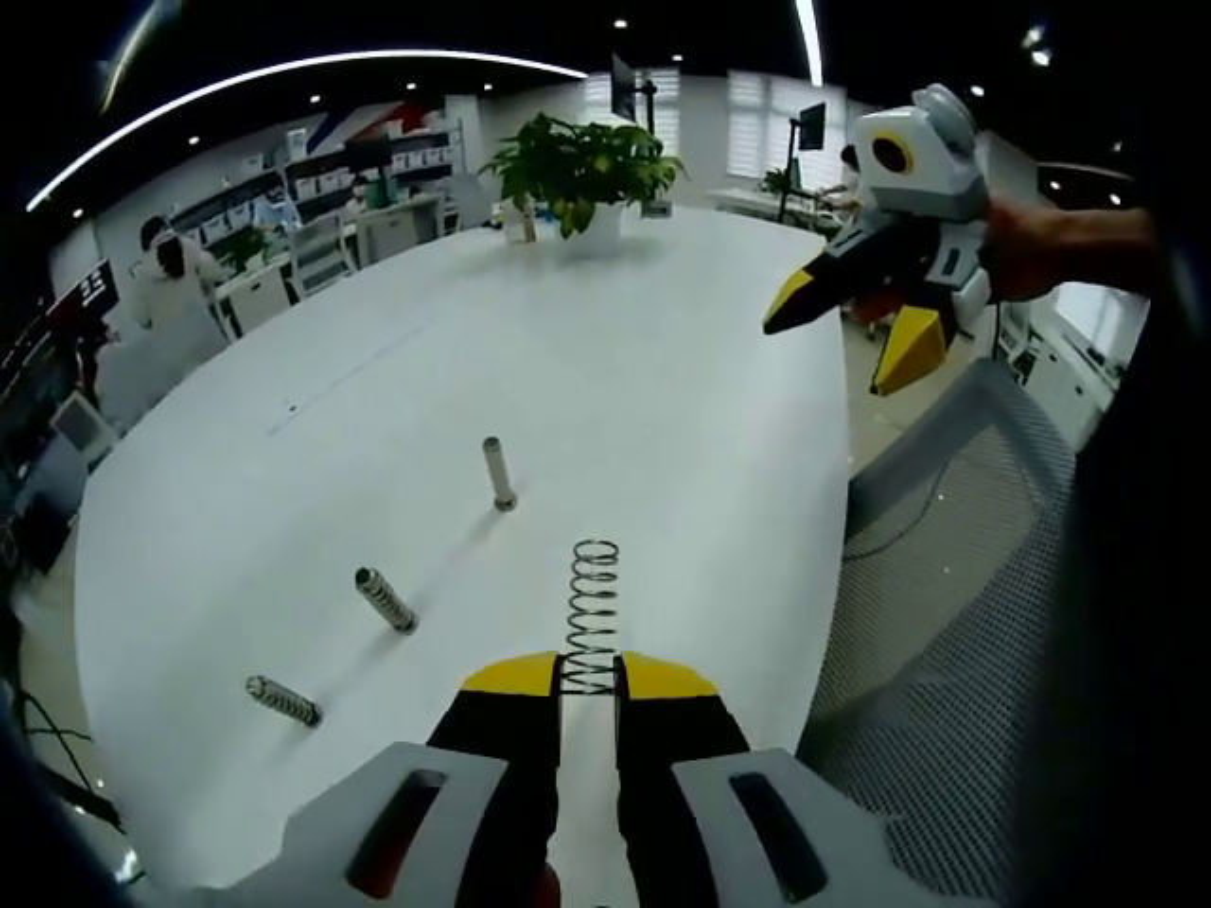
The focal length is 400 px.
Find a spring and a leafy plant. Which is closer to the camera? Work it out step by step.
Spring: pixel (598, 557), depth ≈ 24.7 cm
Leafy plant: pixel (564, 165), depth ≈ 58.8 cm
Comparison: 24.7 < 58.8
Closer to the camera: spring
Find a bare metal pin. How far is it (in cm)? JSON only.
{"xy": [375, 591], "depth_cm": 18.1}
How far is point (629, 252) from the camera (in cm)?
80.3
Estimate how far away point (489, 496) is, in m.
0.291
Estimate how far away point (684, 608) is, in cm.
22.7
